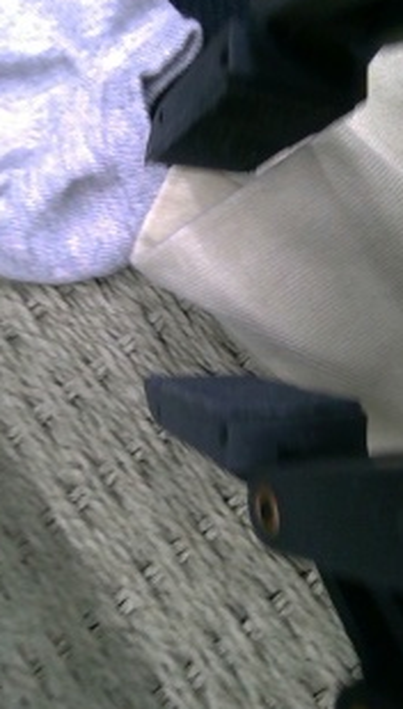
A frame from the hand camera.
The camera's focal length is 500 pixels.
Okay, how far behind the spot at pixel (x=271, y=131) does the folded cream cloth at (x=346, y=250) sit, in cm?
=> 3.6 cm
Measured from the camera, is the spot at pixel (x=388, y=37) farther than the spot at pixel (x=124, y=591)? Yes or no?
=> No
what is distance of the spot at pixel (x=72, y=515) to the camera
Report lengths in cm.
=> 14.4 cm
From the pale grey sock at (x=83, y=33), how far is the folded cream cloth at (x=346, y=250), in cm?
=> 9.1 cm
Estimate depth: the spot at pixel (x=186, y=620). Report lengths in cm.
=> 14.1 cm
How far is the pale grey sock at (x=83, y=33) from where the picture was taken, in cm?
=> 12.4 cm
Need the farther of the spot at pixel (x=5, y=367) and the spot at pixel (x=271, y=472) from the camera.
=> The spot at pixel (x=5, y=367)
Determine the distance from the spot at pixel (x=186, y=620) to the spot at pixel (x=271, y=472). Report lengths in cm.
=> 8.7 cm
